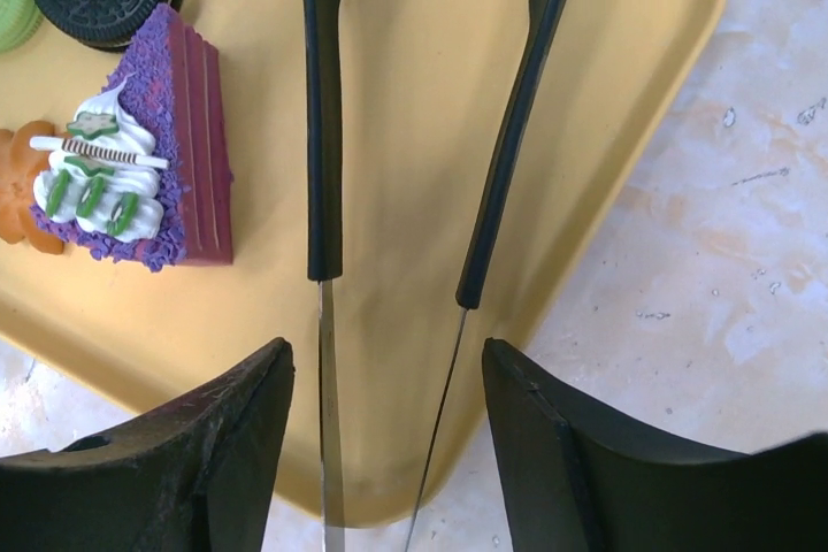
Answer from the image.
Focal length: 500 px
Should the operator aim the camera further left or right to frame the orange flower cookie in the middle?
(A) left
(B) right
(A)

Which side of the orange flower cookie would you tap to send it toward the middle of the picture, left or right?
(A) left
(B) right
(A)

